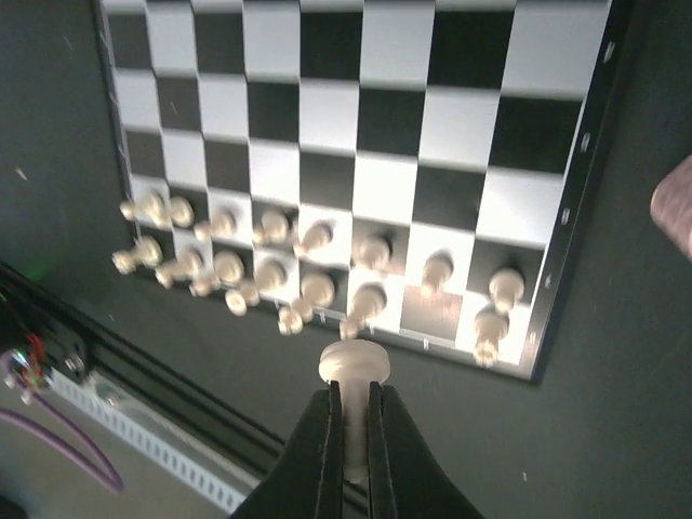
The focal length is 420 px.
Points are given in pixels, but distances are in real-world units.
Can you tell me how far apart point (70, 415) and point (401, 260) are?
1.474 ft

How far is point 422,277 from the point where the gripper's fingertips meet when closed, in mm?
129

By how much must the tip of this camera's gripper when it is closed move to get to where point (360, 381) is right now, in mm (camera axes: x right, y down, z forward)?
(2, -6, 1)

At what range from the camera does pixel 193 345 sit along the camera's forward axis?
340 millimetres

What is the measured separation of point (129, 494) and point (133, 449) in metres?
0.092

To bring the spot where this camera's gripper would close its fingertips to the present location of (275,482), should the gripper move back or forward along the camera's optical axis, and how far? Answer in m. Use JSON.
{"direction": "back", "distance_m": 0.040}

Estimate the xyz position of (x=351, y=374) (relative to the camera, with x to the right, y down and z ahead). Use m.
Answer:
(0.002, 0.026, 0.098)

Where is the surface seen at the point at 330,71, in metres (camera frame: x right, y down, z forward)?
(-0.005, -0.090, 0.200)

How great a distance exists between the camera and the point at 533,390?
238 mm

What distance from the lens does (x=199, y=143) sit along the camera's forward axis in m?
0.245

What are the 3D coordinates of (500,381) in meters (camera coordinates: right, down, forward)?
(0.091, 0.069, 0.243)

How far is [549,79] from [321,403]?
0.159m

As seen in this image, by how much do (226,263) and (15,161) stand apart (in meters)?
0.226

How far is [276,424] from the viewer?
336mm

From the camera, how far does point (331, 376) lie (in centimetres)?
10.0

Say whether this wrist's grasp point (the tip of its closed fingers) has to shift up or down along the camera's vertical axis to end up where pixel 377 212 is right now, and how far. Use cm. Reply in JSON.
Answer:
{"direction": "up", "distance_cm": 5.8}

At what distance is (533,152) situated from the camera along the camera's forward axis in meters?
0.180

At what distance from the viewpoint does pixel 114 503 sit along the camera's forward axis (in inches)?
20.26

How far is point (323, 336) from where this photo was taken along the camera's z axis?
0.922 ft

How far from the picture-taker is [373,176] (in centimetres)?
21.1

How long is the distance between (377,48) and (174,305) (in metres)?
0.242

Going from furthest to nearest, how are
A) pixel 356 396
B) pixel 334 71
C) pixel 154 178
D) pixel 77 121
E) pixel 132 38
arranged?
pixel 77 121, pixel 154 178, pixel 132 38, pixel 334 71, pixel 356 396

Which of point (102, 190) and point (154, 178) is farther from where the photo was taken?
point (102, 190)

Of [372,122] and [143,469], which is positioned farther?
[143,469]

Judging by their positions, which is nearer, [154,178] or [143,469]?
[154,178]

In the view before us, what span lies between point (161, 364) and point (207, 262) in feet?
0.477

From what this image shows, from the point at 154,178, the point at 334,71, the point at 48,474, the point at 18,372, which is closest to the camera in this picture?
the point at 334,71
